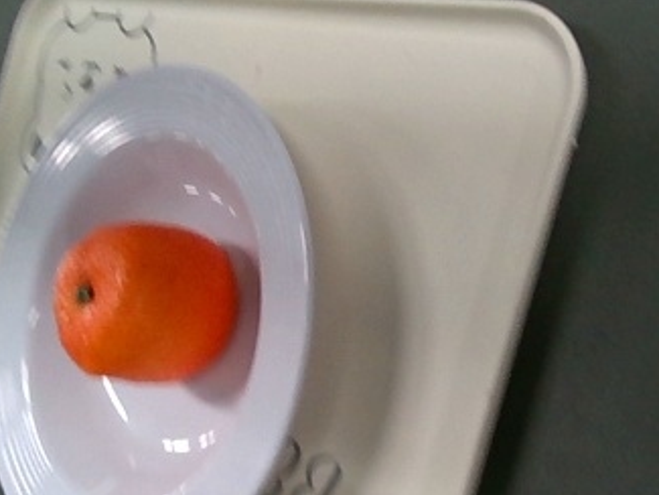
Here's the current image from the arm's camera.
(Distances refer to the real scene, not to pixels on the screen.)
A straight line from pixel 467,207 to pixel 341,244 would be 6.0 centimeters long.
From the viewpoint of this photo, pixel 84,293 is 32.9 centimeters away.
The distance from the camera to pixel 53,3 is 49.8 centimeters.
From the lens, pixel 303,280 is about 28.6 centimeters away.
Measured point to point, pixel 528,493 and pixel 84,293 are 19.1 centimeters apart.
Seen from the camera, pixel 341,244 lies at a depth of 32.0 centimeters.
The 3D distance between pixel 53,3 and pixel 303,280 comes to 30.4 centimeters.
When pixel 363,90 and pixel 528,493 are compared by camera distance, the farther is pixel 363,90.
